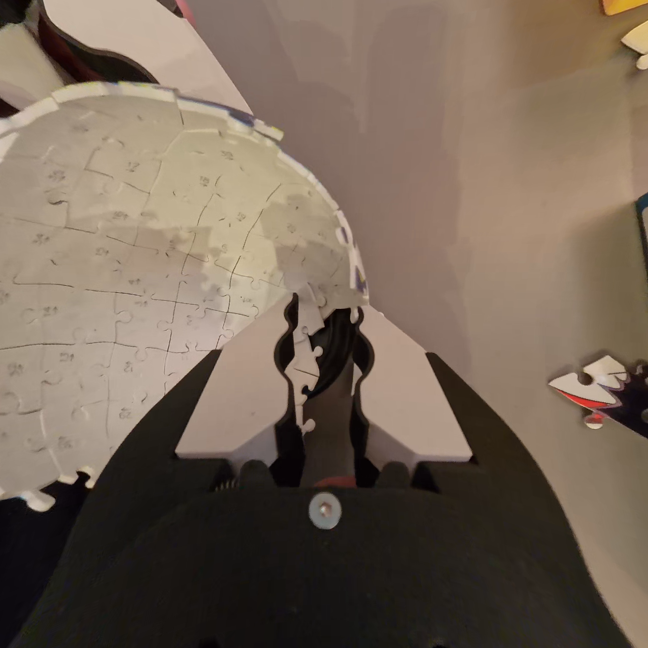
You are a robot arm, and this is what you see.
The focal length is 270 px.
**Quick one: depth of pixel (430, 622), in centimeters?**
3.8 cm.

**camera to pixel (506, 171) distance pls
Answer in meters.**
0.135 m.

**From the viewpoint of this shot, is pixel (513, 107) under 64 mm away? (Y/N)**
N.

